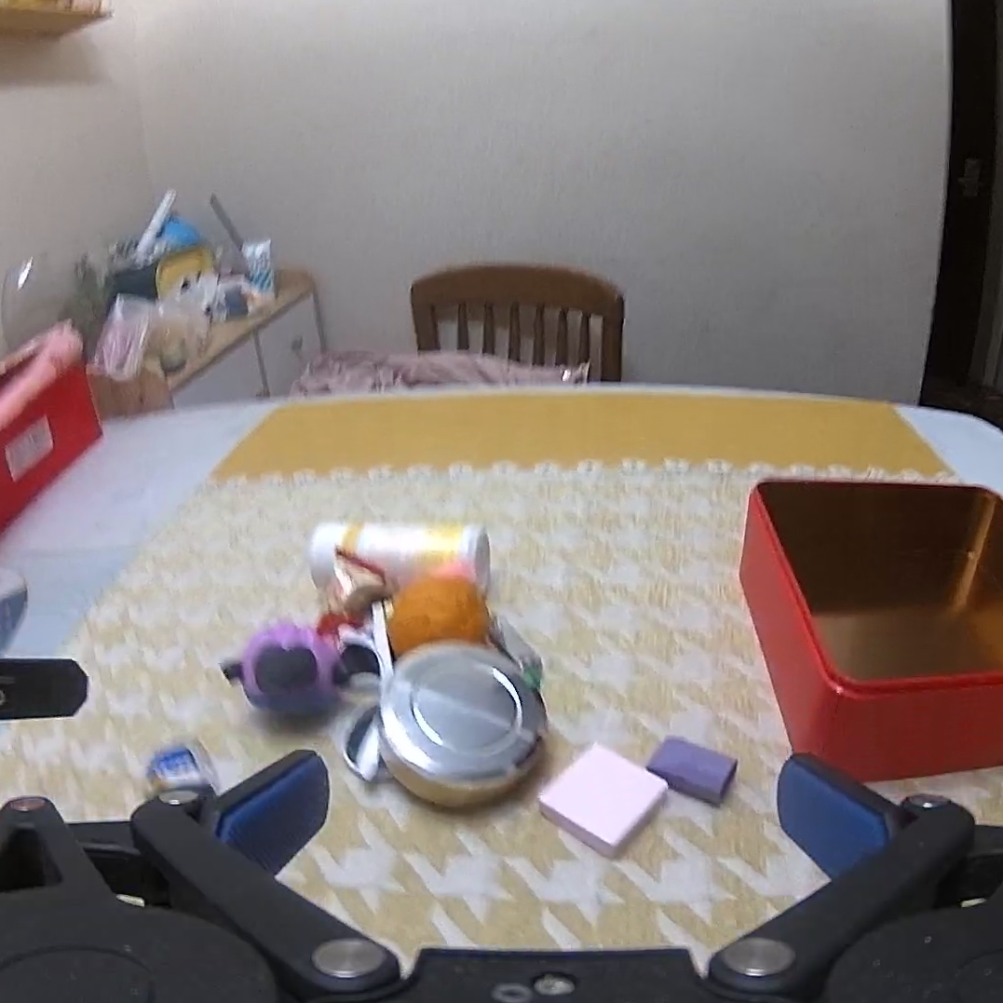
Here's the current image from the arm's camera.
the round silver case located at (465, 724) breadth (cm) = 7.5
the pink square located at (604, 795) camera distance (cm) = 29.5
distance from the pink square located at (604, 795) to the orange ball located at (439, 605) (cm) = 12.6
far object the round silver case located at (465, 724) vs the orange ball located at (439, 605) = orange ball
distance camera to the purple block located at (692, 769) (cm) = 30.3
